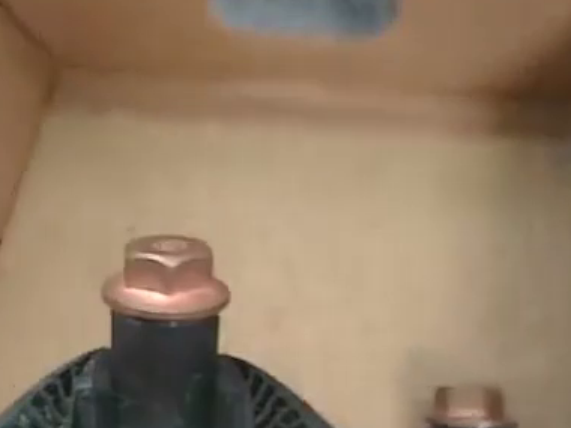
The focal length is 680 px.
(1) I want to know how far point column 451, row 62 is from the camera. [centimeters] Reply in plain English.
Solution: The distance between the lens and point column 451, row 62 is 20 centimeters.
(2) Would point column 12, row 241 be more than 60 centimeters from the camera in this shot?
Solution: no
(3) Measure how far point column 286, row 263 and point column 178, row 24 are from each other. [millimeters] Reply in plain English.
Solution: Point column 178, row 24 lies at a distance from point column 286, row 263 of about 80 millimeters.
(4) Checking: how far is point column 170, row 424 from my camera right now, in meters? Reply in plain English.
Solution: The z-distance from the camera to point column 170, row 424 is 0.11 meters.
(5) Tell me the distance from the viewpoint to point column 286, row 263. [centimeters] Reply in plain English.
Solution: The camera is separated from point column 286, row 263 by 21 centimeters.
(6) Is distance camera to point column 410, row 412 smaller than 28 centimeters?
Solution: yes
